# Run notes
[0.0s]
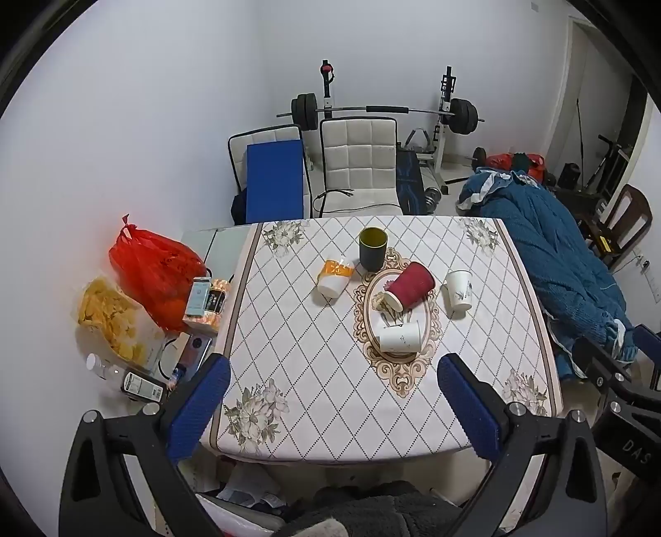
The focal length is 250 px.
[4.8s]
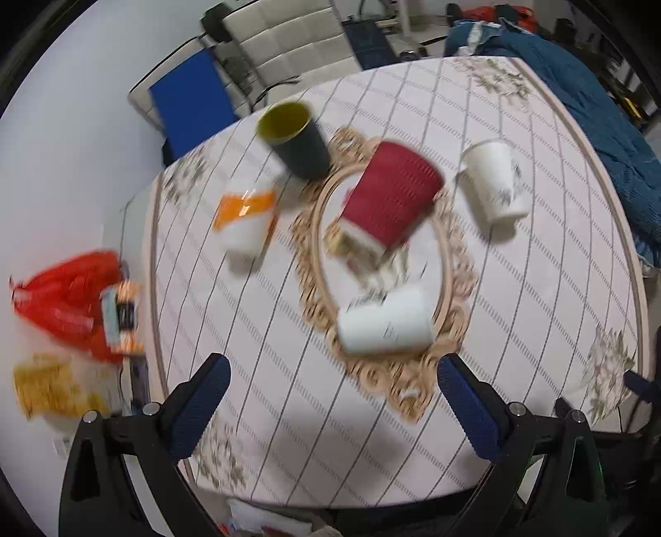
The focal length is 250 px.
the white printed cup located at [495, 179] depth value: 219 mm
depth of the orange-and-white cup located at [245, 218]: 290 mm
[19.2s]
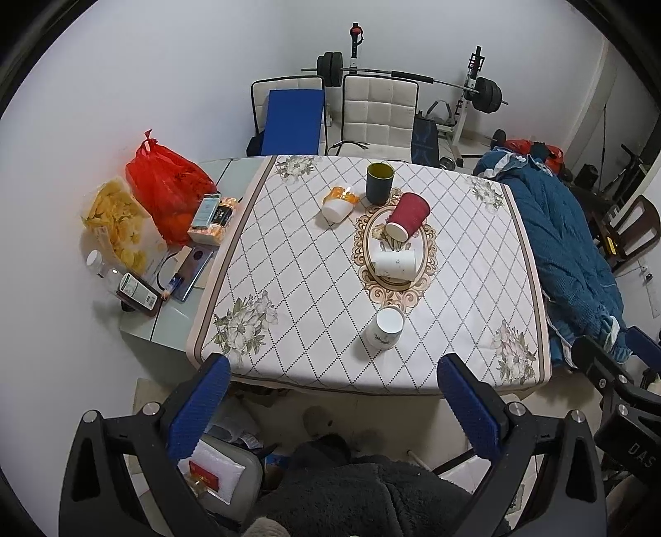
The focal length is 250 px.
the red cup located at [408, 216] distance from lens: 580 mm
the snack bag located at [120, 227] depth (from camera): 443 mm
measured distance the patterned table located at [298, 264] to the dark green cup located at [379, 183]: 291 mm
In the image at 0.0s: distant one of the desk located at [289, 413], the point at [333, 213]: the point at [333, 213]
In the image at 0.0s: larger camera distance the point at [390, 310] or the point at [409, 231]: the point at [409, 231]
